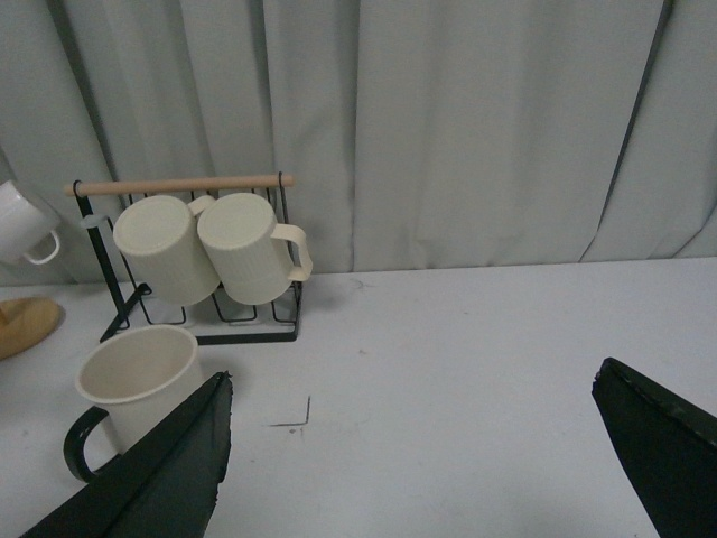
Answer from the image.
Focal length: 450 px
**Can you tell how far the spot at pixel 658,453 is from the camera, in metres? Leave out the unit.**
0.081

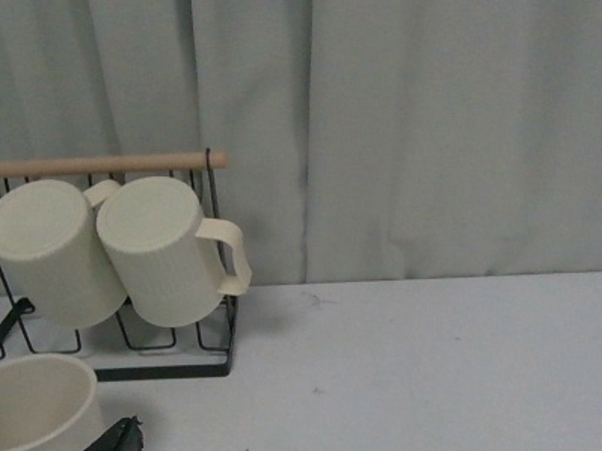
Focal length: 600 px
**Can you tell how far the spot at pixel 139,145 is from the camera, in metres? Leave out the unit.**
0.547

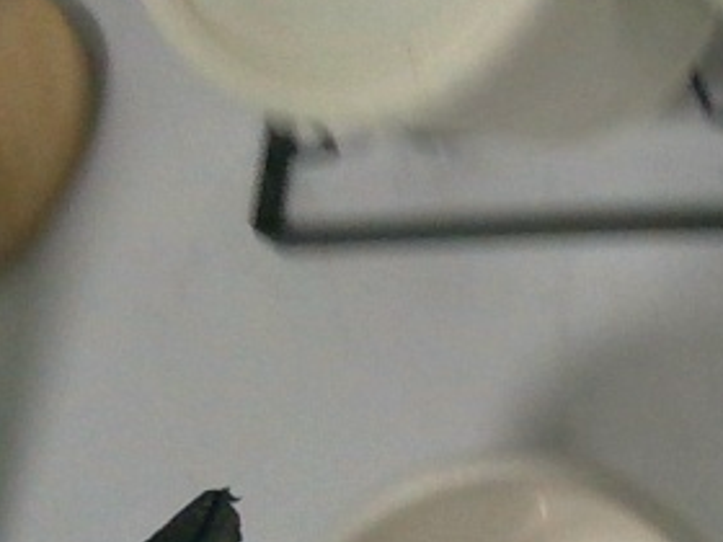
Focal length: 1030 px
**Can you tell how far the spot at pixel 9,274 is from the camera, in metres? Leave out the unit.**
0.352

